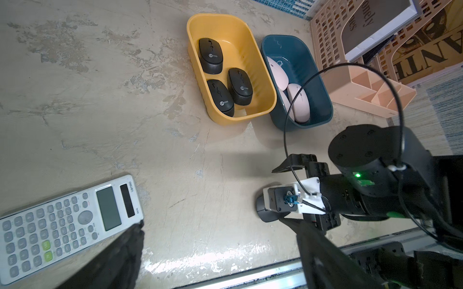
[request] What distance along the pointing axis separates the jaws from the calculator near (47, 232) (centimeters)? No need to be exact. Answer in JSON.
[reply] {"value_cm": 8}
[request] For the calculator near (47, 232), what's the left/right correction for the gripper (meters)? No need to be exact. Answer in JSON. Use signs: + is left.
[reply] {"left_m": 0.25}
